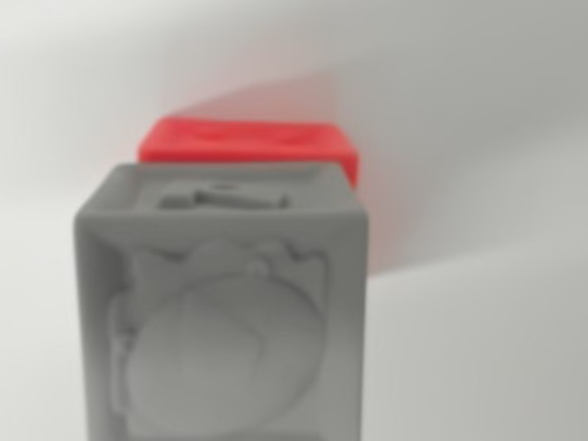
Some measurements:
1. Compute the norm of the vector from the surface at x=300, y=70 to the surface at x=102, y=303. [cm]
I get 12.1 centimeters.
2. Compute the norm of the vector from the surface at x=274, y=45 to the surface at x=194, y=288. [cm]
I get 11.4 centimeters.
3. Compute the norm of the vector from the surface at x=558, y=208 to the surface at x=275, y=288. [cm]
I get 13.9 centimeters.
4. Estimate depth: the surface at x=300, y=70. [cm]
25.6 centimeters, roughly.
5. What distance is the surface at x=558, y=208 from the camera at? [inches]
Its depth is about 10.6 inches.
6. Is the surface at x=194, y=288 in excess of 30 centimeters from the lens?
no
